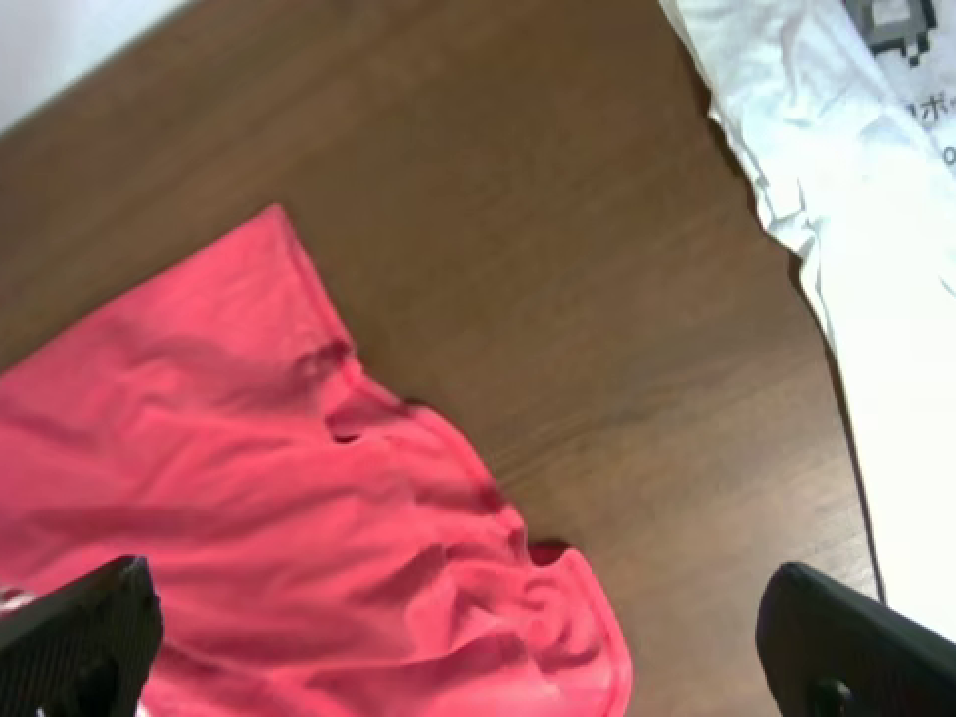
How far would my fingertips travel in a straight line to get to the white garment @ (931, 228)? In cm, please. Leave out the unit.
41.8

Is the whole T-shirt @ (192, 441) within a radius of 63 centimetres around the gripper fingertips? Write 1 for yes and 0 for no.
1

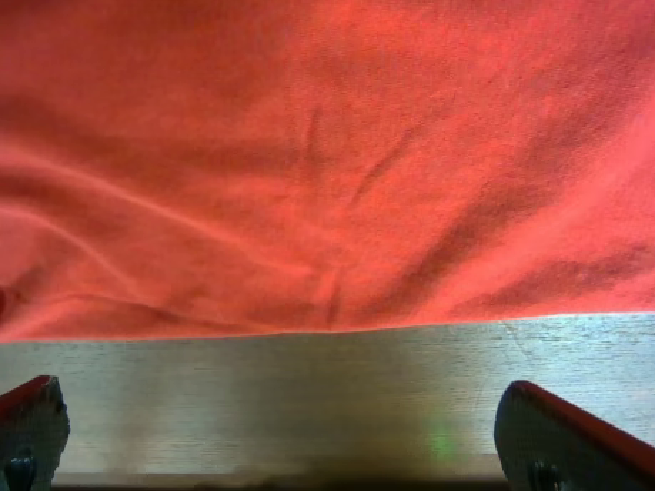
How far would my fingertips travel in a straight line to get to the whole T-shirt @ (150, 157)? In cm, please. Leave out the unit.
11.8

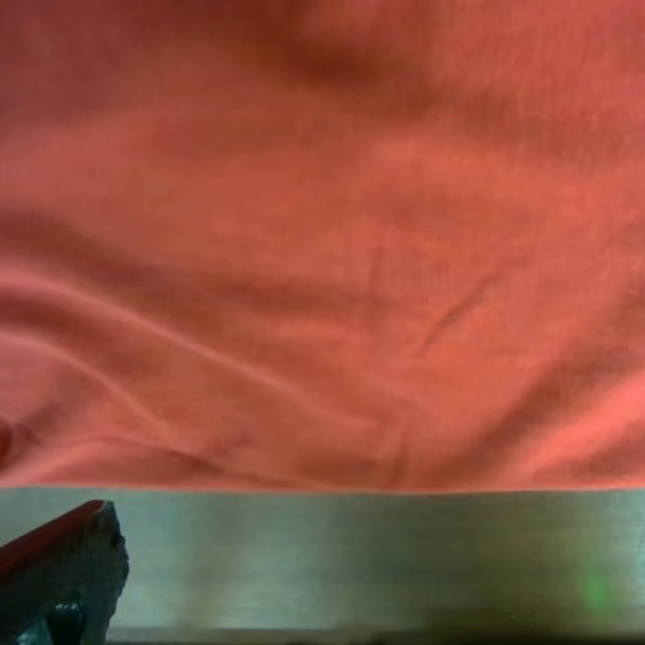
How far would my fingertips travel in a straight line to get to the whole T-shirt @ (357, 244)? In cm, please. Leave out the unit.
10.3

